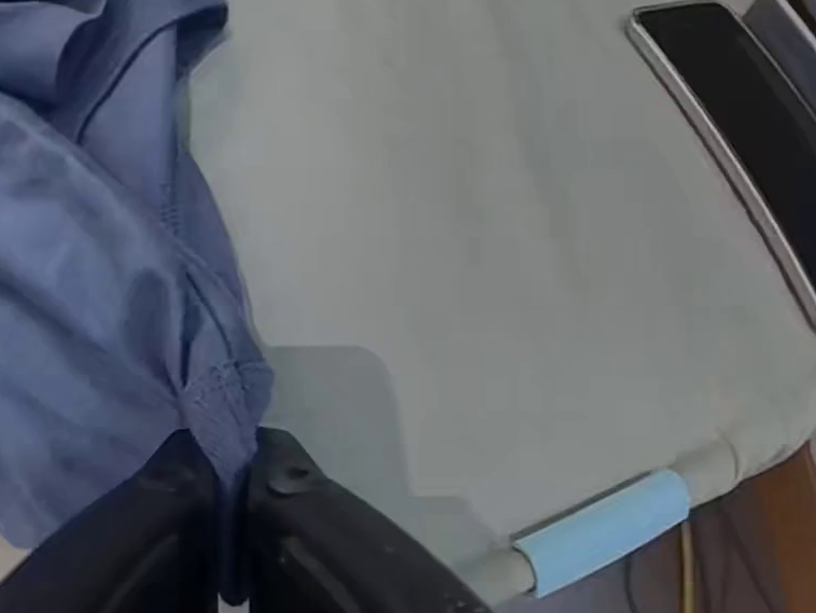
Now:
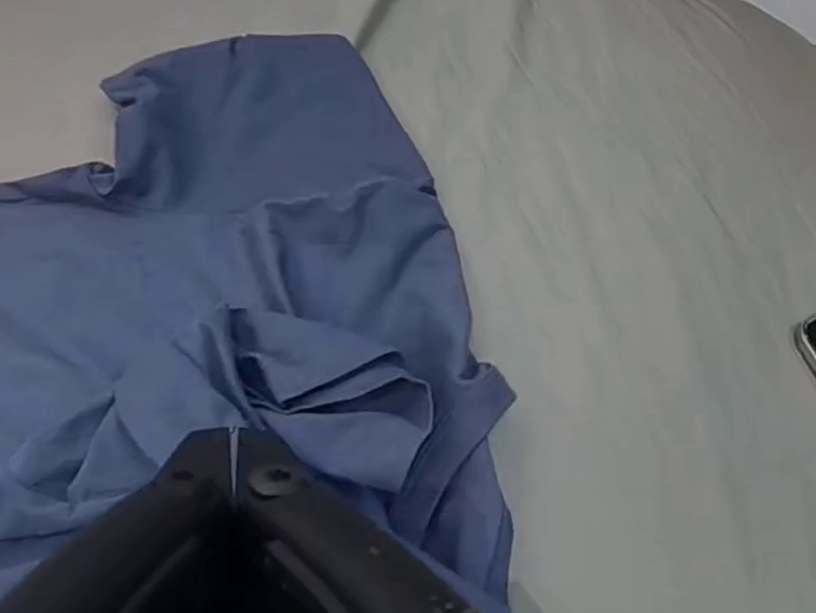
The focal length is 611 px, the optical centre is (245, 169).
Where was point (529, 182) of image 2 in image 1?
out of view
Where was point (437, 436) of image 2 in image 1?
[107, 22]
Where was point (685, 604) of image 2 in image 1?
[475, 300]
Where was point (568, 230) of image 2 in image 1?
out of view
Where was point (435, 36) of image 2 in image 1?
out of view
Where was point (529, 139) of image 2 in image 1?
out of view
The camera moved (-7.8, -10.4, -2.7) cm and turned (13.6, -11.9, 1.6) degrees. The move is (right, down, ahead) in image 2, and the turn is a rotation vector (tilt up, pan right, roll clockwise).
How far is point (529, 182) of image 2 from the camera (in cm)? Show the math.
In image 1: out of view, so can't triangulate
Depth ≈ 33.5 cm
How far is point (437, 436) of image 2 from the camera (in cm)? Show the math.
In image 1: (107, 22)
Lens distortion: too large to triangulate
Depth ≈ 21.3 cm
